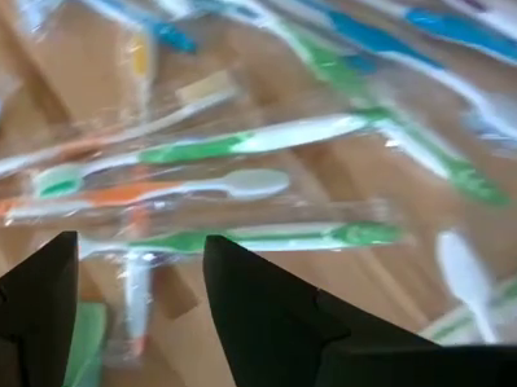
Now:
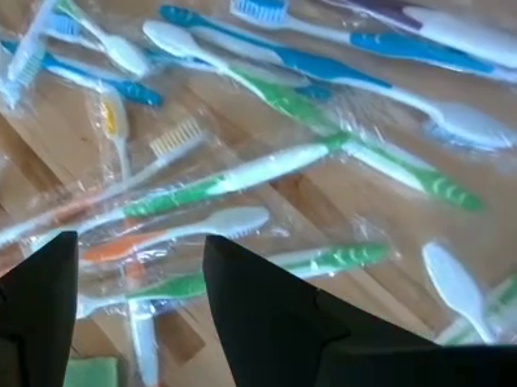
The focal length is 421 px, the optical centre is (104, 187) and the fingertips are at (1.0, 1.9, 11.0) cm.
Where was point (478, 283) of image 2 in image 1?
[488, 275]
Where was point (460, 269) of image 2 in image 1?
[472, 261]
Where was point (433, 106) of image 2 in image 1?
[479, 96]
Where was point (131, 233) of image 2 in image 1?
[142, 180]
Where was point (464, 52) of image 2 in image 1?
out of view
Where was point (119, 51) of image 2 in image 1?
out of view
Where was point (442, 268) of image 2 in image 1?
[454, 258]
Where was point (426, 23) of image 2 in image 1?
[492, 10]
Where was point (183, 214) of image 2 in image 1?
[199, 168]
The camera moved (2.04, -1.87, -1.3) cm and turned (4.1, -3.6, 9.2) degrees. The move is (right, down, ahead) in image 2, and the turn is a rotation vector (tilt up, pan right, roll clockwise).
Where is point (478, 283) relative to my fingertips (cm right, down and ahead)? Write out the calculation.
Same point in image 1: (488, 275)
Lens distortion: small
Corrected for the turn = (488, 275) rotated by (-4.1, 3.6, -9.2) degrees = (558, 243)
Disparity in x = 558 - 478 = 80 px
Pixels from centre = 558 - 104 = 454 px
Depth = (focal length * move right - pixels from centre * move ahead) / disparity = (421 * 2.04 - 454 * (-1.3)) / 80 = (858.84 - (-590.2)) / 80 = 1449.04 / 80 = 18.1 cm
Right of the camera ≈ 16.3 cm
Down from the camera ≈ 4.2 cm
From the fingertips = (right, down, depth) - fingertips = (16.3, 4.2, 18.1) - (1.0, 1.9, 11.0) = (15.3, 2.3, 7.1) cm
Between the fingers? no
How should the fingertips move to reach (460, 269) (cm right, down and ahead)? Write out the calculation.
Same point in image 1: (472, 261)
Lens distortion: small
Corrected for the turn = (472, 261) rotated by (-4.1, 3.6, -9.2) degrees = (536, 231)
Disparity in x = 536 - 460 = 76 px
Pixels from centre = 536 - 104 = 432 px
Depth = (focal length * move right - pixels from centre * move ahead) / disparity = (421 * 2.04 - 432 * (-1.3)) / 76 = (858.84 - (-561.6)) / 76 = 1420.44 / 76 = 18.7 cm
Right of the camera ≈ 16.1 cm
Down from the camera ≈ 3.7 cm
From the fingertips = (right, down, depth) - fingertips = (16.1, 3.7, 18.7) - (1.0, 1.9, 11.0) = (15.1, 1.8, 7.7) cm
Between the fingers? no
